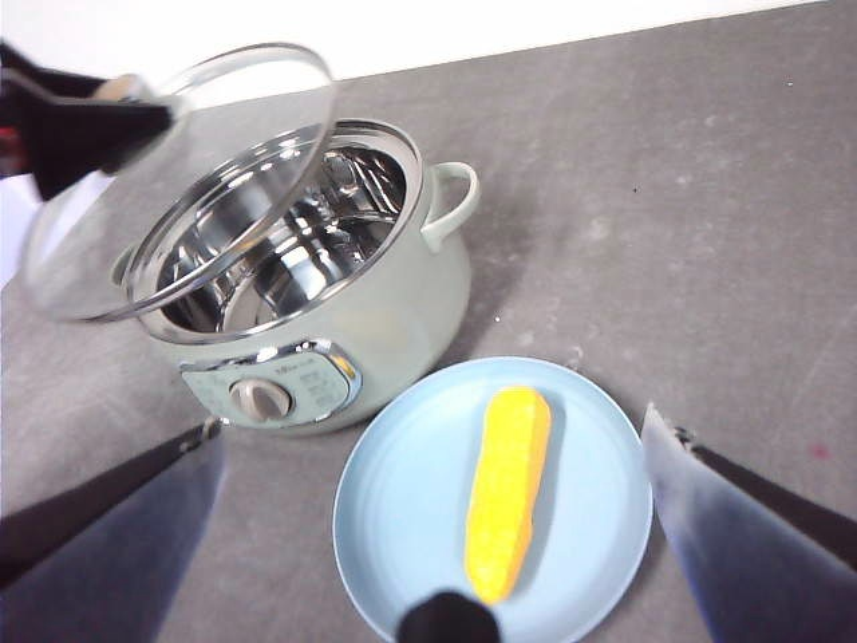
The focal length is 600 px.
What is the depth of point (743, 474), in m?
0.106
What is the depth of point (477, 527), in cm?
34.6
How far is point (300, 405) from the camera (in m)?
0.410
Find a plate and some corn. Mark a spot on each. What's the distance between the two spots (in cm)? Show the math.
Plate: pixel (403, 494), depth ≈ 40.9 cm
Corn: pixel (516, 432), depth ≈ 37.3 cm
Gap in the image plane ≈ 8.7 cm
Depth gap = 40.9 - 37.3 = 3.6 cm
Total distance = sqrt(gap in the image plane^2 + depth gap^2) = sqrt(8.7^2 + 3.6^2) = 9.4 cm
